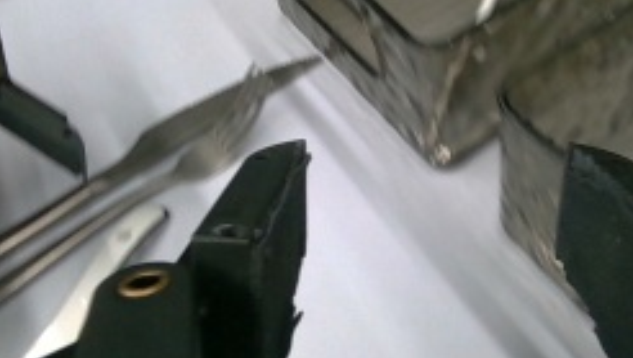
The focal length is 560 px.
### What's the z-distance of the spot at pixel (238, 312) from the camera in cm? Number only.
7.3

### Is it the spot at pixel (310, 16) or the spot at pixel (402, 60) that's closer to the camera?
spot at pixel (402, 60)

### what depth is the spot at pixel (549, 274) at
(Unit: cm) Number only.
20.0

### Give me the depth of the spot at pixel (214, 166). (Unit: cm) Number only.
27.0

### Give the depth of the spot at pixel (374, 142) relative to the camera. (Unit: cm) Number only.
25.5

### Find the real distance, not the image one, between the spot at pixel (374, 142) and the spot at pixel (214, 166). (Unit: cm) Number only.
7.6

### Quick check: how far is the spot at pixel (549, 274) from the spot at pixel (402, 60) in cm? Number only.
9.5

